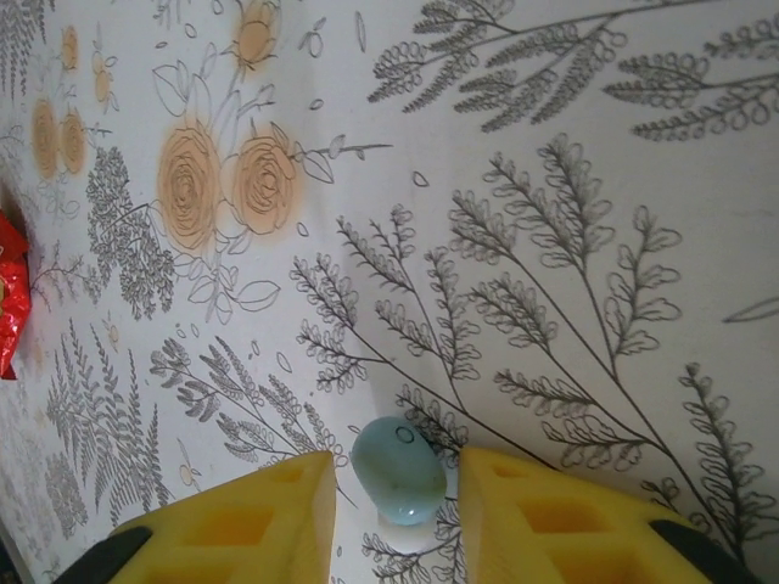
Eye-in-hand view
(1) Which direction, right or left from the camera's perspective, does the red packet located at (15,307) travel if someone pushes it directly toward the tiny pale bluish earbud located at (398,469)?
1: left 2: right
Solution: 2
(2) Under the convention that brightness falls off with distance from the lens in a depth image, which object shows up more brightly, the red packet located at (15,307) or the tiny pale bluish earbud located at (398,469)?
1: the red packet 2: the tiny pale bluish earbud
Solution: 2
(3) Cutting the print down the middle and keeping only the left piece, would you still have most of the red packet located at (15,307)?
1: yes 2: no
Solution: 1
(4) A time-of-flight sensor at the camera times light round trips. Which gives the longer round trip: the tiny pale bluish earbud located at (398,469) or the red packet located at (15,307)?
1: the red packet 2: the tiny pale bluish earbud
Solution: 1
